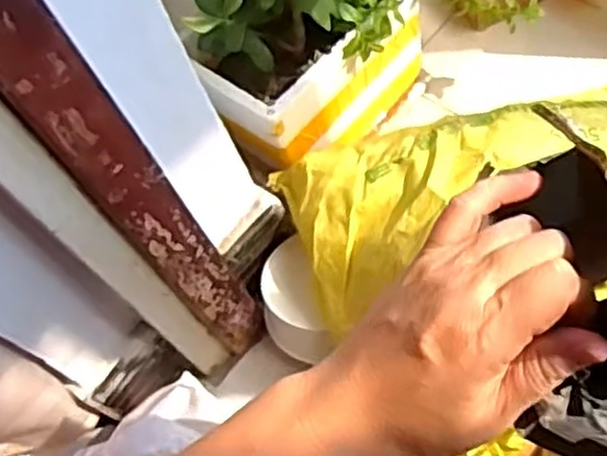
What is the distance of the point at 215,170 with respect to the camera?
2.666 ft

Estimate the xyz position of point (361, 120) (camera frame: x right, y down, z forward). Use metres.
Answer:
(0.082, -0.148, 1.030)

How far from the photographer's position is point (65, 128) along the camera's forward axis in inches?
22.39

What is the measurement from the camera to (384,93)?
103.2cm

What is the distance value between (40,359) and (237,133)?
0.33m

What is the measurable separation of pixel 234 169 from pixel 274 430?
541 millimetres

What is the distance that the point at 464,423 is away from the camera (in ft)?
0.93

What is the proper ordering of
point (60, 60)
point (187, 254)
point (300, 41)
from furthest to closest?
point (300, 41) → point (187, 254) → point (60, 60)

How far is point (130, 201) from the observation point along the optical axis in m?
0.66

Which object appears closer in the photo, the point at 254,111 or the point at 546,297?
the point at 546,297

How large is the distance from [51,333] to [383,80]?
51.1 centimetres

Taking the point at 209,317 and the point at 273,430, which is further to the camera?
the point at 209,317

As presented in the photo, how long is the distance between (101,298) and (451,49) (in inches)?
26.05

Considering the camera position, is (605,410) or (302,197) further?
(302,197)

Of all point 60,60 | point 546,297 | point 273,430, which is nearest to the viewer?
point 546,297

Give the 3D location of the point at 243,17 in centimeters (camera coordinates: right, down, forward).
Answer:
(-6.7, -24.8, 90.1)

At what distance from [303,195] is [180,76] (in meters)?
0.25

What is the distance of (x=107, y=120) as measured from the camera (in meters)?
0.59

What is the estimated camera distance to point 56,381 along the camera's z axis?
2.639 feet

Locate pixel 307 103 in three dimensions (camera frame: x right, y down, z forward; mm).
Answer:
(8, -149, 908)

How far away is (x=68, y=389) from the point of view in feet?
2.69

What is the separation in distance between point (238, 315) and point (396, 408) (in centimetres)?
61.8

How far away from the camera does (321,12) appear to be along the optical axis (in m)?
0.87
